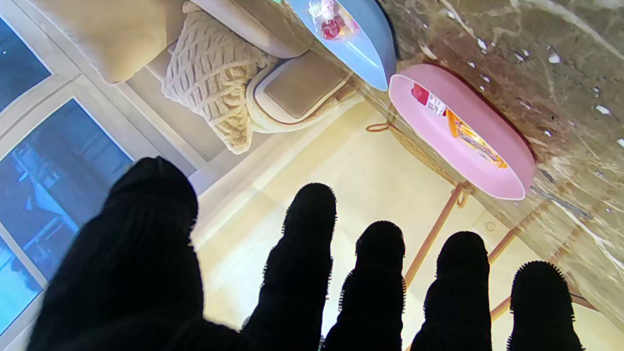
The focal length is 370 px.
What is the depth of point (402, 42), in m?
0.273
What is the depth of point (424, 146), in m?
0.546
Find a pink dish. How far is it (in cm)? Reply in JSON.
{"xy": [503, 183], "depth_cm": 30.8}
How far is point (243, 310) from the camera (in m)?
0.575
